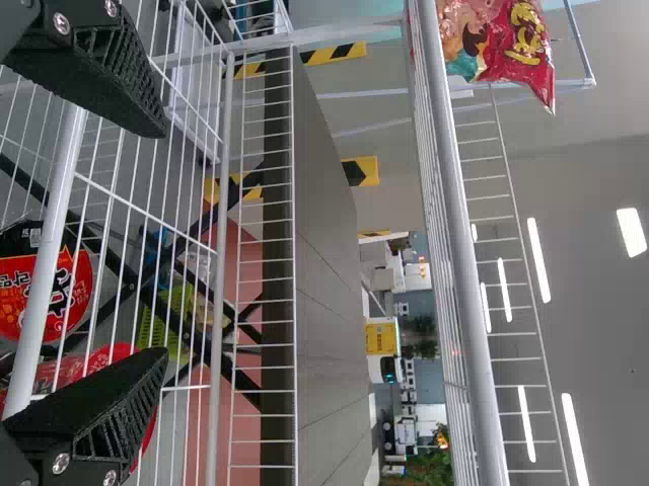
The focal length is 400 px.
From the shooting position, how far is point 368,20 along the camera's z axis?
0.59 m

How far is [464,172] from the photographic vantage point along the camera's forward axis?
163.8 cm
